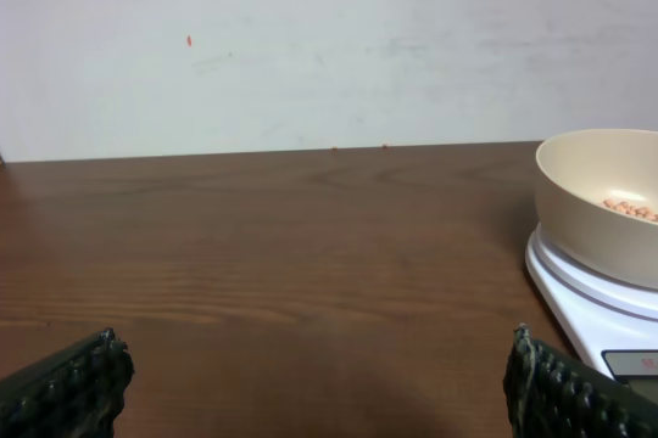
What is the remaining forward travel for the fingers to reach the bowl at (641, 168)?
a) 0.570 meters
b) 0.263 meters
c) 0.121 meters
b
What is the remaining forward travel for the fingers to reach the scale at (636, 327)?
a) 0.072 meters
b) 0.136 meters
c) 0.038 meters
b
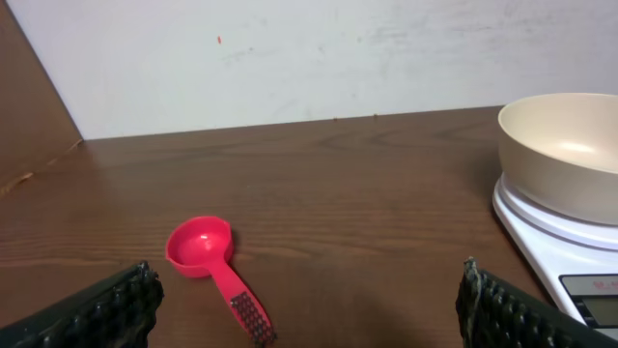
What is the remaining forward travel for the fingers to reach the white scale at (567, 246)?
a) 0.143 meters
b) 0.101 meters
a
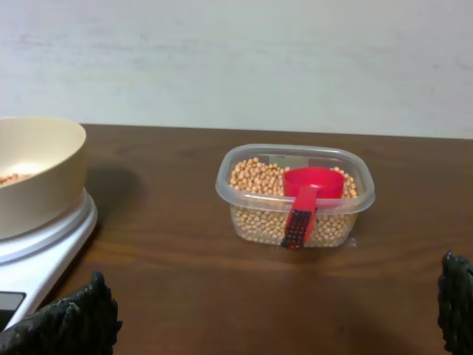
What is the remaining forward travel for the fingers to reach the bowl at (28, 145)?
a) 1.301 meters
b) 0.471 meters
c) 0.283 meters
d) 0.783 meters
c
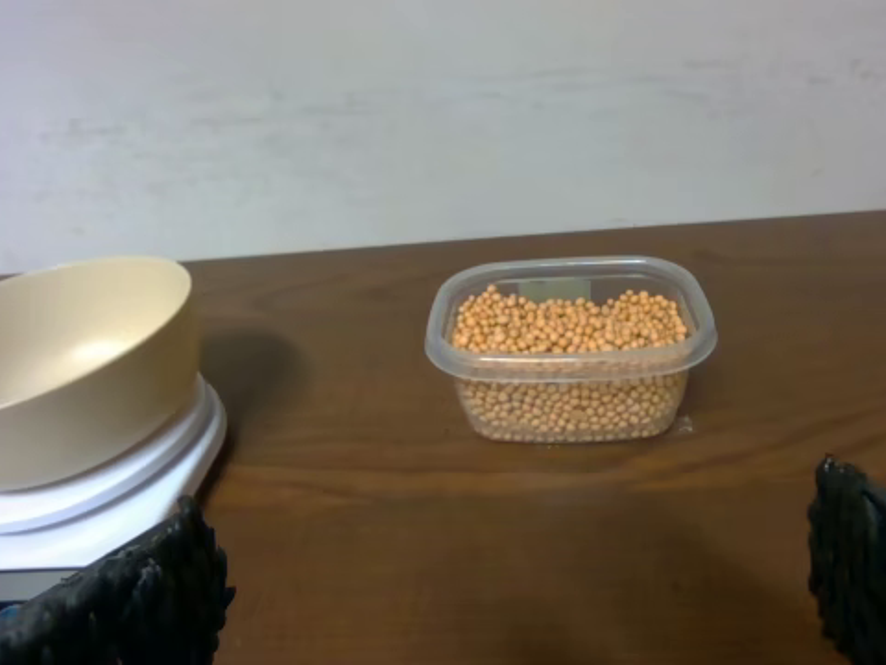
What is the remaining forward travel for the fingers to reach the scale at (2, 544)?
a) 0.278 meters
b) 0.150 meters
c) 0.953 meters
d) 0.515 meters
b
